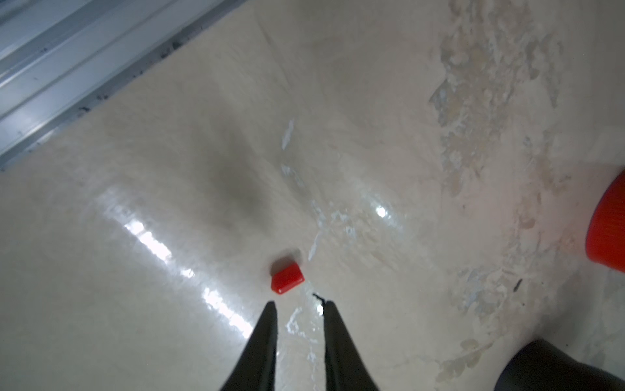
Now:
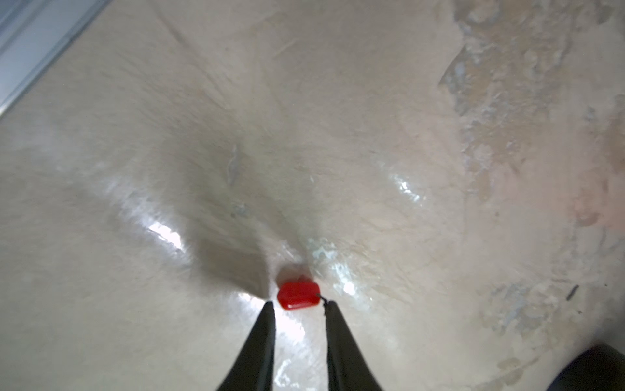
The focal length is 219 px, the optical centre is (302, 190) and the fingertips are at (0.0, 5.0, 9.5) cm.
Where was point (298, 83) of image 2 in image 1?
[338, 84]
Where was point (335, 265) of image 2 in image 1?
[346, 227]
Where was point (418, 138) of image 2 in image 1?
[412, 137]
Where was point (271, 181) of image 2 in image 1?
[311, 151]
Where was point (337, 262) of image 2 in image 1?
[347, 225]
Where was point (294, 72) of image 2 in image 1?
[337, 76]
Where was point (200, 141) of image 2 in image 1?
[268, 113]
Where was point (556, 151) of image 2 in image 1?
[505, 165]
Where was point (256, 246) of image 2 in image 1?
[292, 201]
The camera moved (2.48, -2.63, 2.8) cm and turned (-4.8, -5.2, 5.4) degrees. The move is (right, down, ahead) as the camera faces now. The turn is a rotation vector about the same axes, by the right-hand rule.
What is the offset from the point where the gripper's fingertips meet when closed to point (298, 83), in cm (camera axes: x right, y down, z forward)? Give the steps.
In image 1: (338, 84)
Lens distortion: small
Corrected for the turn = (338, 84) rotated by (4.8, 5.2, -5.4) degrees = (349, 54)
Shift in x = 349 - 298 = 51 px
Pixels from centre = 349 - 302 = 47 px
Depth = (focal length * move right - pixels from centre * move ahead) / shift = (219 * 2.48 - 47 * 2.8) / 51 = (543.12 - 131.6) / 51 = 411.52 / 51 = 8.1 cm
Right of the camera ~ -0.2 cm
Down from the camera ~ -3.7 cm
From the fingertips = (right, down, depth) - fingertips = (-0.2, -3.7, 8.1) - (0.0, 5.0, 9.5) = (-0.2, -8.7, -1.4) cm
Between the fingers? no
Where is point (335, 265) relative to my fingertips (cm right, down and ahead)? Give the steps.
In image 1: (346, 227)
Lens distortion: small
Corrected for the turn = (346, 227) rotated by (4.8, 5.2, -5.4) degrees = (369, 204)
Shift in y = 204 - 265 = -61 px
Pixels from centre = 204 - 190 = 14 px
Depth = (focal length * move down - pixels from centre * move ahead) / shift = (219 * (-2.63) - 14 * 2.8) / (-61) = (-575.97 - 39.2) / (-61) = -615.17 / (-61) = 10.1 cm
Right of the camera ~ 1.5 cm
Down from the camera ~ 3.2 cm
From the fingertips = (right, down, depth) - fingertips = (1.5, 3.2, 10.1) - (0.0, 5.0, 9.5) = (1.5, -1.8, 0.6) cm
Between the fingers? maybe
